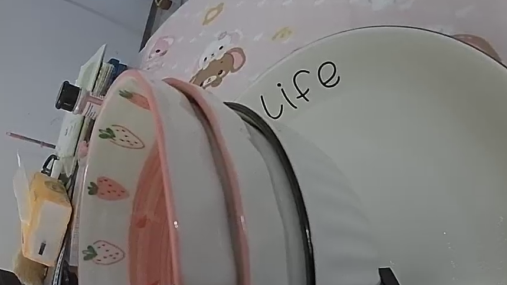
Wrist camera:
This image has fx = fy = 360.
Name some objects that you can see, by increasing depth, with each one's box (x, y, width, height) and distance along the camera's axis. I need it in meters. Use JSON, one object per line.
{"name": "yellow tissue pack", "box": [22, 173, 51, 94], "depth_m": 0.391}
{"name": "black bottle cap", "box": [55, 81, 26, 31], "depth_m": 0.418}

